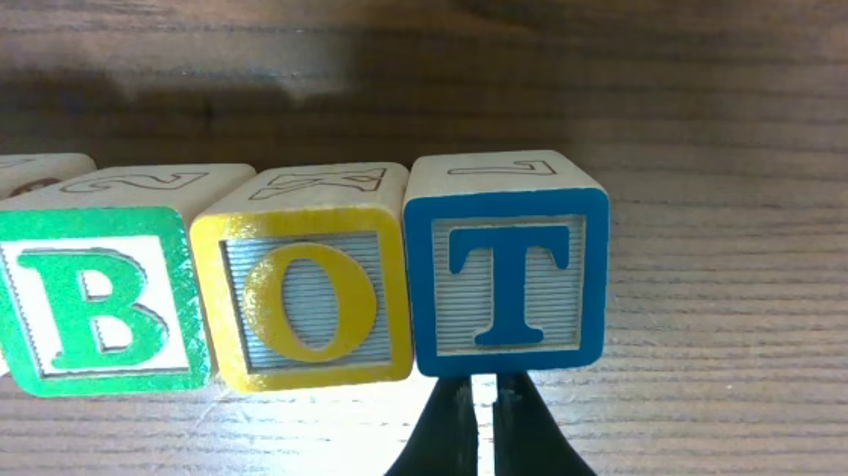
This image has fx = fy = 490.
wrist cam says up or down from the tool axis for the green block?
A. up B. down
A.
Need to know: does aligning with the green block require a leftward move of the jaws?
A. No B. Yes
B.
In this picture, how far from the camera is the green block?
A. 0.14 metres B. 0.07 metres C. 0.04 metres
B.
